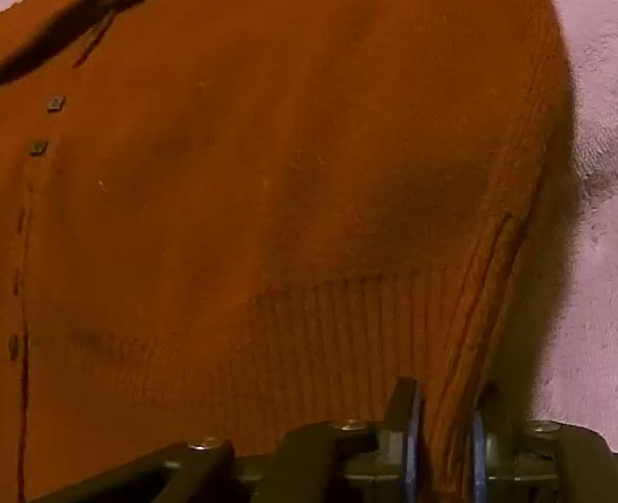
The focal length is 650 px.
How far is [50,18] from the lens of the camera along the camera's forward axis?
376 mm

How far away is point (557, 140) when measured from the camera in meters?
0.167

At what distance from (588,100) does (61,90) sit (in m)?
0.276

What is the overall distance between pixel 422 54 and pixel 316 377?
107 mm

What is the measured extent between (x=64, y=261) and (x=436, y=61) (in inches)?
6.43

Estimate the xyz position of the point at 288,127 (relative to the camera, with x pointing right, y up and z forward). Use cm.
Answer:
(-0.7, 4.2, 22.0)

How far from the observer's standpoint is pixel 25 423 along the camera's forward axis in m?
0.240

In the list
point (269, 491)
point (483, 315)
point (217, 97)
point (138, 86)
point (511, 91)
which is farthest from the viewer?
point (138, 86)

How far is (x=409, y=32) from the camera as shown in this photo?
0.697 ft

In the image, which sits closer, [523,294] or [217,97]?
[523,294]

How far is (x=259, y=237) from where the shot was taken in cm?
20.8

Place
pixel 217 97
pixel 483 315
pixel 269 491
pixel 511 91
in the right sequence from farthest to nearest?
pixel 217 97 → pixel 511 91 → pixel 483 315 → pixel 269 491

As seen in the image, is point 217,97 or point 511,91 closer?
point 511,91

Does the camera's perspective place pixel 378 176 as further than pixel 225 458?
Yes

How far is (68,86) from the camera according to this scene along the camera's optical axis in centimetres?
33.3

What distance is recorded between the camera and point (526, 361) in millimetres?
153

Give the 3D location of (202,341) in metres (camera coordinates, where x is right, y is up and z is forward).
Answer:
(-0.034, -0.028, 0.205)

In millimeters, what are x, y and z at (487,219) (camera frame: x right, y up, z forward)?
(45, 8, 162)

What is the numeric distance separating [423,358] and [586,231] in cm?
5.3

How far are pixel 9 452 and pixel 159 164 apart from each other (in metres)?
0.131

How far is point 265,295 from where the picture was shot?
0.198 meters

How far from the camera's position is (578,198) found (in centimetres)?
16.2

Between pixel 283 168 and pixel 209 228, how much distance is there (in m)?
0.034
